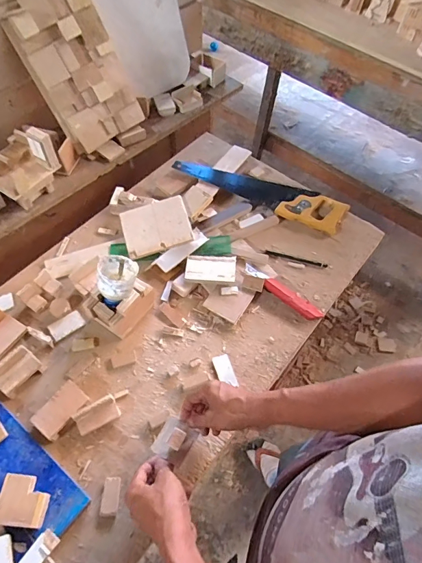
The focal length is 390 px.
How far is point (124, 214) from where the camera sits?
0.834 metres

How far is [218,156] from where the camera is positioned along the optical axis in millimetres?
995

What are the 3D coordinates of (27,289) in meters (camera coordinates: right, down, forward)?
(-0.348, 0.015, 0.737)

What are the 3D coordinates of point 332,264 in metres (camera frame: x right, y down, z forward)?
(0.256, -0.037, 0.817)

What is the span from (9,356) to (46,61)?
0.610 m

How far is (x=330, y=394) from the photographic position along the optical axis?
0.457 meters

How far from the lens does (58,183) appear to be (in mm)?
886

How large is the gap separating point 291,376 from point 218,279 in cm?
83.3

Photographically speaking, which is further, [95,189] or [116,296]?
[95,189]

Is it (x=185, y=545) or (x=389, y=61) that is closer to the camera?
(x=185, y=545)

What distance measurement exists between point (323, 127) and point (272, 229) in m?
1.660

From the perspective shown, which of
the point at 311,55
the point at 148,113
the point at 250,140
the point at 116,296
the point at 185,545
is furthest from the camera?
the point at 250,140

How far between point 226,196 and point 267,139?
3.346ft

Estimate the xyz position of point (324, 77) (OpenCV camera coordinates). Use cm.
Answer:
(42.4, -76.5, 145.1)

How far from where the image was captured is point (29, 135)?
2.546 feet

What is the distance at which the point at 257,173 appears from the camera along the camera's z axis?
935 millimetres

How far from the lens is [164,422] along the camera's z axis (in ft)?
2.076

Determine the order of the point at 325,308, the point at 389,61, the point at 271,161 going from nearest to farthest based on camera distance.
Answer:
1. the point at 325,308
2. the point at 389,61
3. the point at 271,161

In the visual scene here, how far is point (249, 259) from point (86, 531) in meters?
0.537

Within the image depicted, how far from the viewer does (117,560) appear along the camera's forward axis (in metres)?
0.537

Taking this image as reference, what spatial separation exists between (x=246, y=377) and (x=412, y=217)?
4.259 ft

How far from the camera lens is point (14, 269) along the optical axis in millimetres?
998

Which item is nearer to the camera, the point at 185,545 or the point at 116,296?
the point at 185,545
